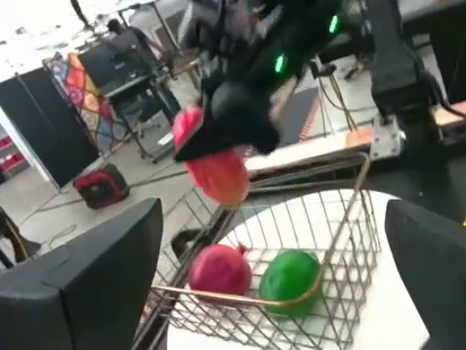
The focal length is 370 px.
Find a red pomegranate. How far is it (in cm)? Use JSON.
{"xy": [220, 271], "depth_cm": 44.6}
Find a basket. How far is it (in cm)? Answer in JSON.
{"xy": [313, 216], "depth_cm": 56.6}
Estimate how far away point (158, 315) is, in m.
0.526
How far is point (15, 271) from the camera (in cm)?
6.3
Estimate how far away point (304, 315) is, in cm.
39.9
